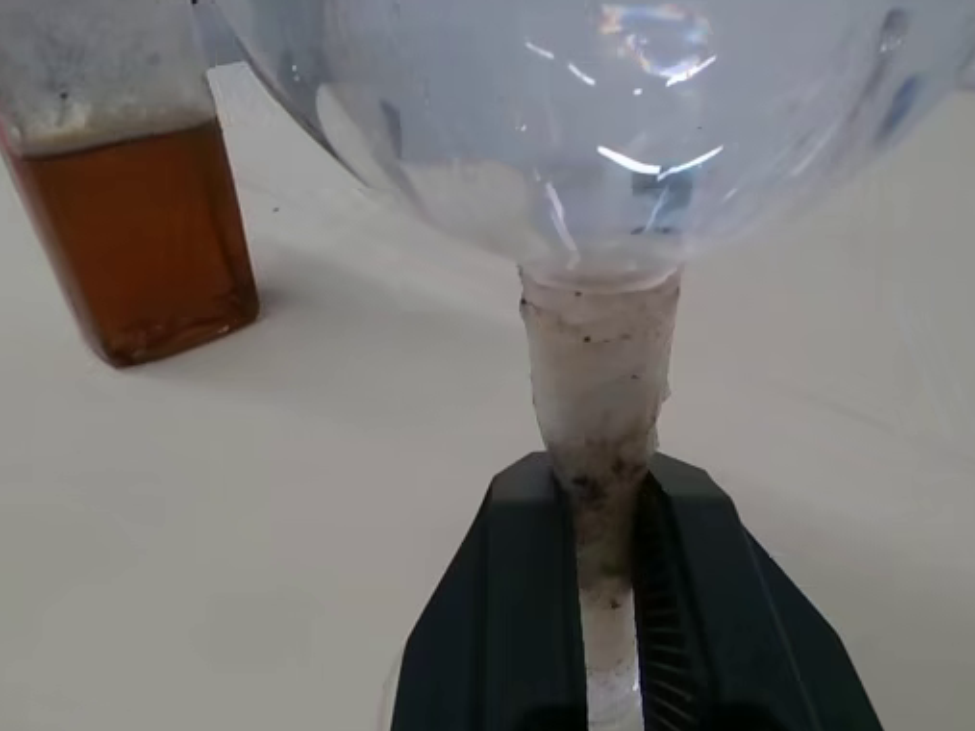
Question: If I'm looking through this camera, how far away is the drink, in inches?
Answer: 9.0

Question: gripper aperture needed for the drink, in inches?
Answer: 2.2

